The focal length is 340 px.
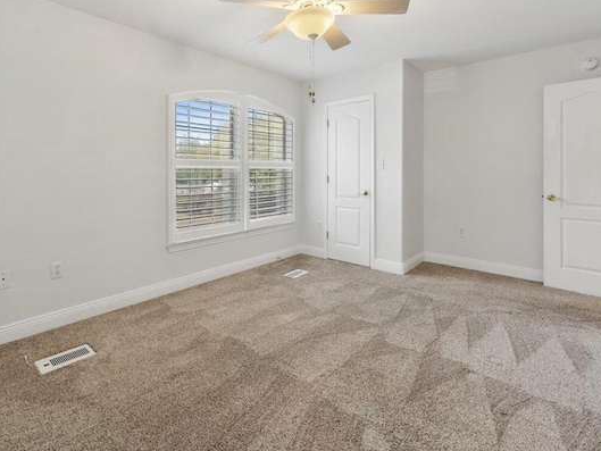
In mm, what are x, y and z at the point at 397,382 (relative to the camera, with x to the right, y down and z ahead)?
(553, 901, 2014)

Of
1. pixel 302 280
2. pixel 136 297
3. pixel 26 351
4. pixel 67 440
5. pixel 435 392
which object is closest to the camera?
pixel 67 440

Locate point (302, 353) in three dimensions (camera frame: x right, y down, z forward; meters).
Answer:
(0.01, 0.86, 2.33)

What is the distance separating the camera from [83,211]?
9.18ft

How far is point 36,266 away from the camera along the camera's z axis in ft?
8.42

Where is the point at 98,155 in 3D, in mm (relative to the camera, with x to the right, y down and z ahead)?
(-1726, -602, 2861)

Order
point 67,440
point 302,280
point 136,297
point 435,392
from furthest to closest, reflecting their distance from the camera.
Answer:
point 302,280, point 136,297, point 435,392, point 67,440

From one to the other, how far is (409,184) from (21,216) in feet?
12.9

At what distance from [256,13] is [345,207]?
103 inches

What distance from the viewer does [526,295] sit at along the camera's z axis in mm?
3488

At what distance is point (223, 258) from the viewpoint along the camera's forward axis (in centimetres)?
404

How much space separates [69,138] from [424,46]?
3463 millimetres

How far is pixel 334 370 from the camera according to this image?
212 cm

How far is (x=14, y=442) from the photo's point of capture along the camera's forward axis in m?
1.52

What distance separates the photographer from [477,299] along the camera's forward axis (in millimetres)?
3379

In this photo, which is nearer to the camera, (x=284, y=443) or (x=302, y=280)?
(x=284, y=443)

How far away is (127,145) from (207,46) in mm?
1336

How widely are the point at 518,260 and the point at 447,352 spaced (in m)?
2.38

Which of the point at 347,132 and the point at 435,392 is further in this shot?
the point at 347,132

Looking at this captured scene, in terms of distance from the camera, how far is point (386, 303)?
3.25 m

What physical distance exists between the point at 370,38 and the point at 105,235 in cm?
308

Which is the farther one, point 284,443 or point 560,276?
point 560,276

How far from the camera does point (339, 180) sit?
4719 millimetres
